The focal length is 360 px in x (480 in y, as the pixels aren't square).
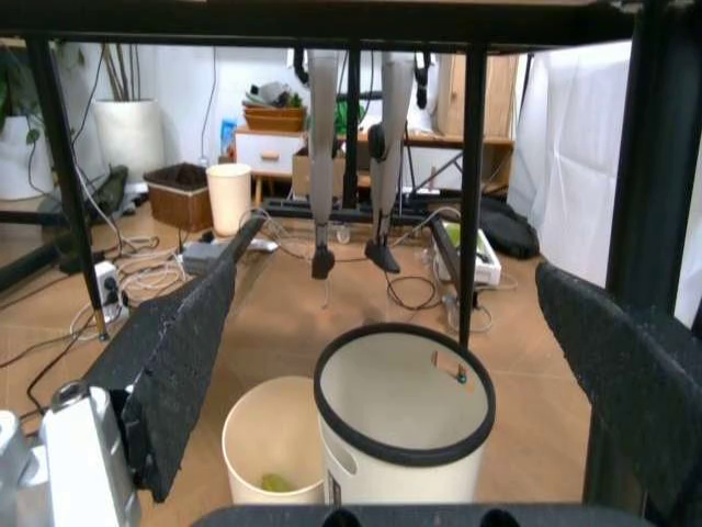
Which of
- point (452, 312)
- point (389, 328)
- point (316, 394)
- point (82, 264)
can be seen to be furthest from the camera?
point (452, 312)

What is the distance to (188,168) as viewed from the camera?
7.264 feet

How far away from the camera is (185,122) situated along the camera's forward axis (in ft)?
8.527

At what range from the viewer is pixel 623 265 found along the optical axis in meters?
0.272

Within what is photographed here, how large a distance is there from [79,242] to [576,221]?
5.846 ft

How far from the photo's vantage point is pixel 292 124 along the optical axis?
2232 millimetres

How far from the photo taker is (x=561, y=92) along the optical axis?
1551 millimetres

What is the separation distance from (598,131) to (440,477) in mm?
1379

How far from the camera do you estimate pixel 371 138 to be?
47.61 inches

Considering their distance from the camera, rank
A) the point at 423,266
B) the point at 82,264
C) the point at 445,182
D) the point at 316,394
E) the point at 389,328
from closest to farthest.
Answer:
the point at 316,394 < the point at 389,328 < the point at 82,264 < the point at 423,266 < the point at 445,182

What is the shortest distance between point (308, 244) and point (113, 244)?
103.0 cm

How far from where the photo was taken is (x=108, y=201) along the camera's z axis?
2080 mm

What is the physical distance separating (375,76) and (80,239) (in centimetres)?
192.2

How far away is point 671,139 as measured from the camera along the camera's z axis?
229mm

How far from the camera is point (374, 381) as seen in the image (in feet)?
1.751

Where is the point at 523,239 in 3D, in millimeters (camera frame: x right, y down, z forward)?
(906, -103, 1825)

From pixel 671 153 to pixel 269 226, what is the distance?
199.7 centimetres

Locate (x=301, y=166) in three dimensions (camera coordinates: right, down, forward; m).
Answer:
(-0.283, -0.443, 2.094)

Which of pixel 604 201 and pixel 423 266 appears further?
pixel 423 266

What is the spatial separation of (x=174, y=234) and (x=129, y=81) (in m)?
1.051

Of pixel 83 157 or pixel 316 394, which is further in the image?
pixel 83 157

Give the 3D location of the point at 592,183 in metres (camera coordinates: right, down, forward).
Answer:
(0.922, -0.234, 1.326)

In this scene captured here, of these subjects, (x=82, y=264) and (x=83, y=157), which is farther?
(x=83, y=157)
